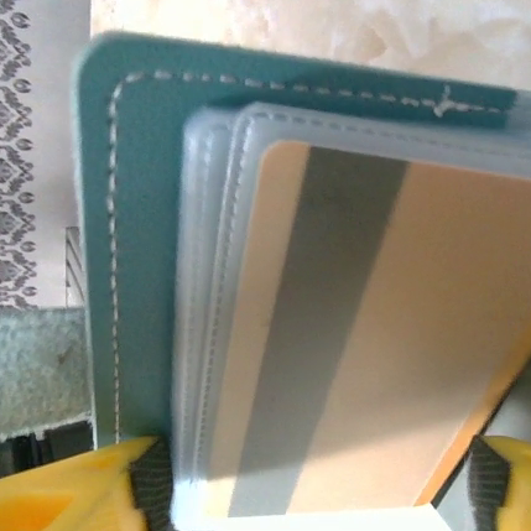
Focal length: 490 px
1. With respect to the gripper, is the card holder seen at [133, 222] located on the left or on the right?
Left
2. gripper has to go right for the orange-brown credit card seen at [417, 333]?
Yes
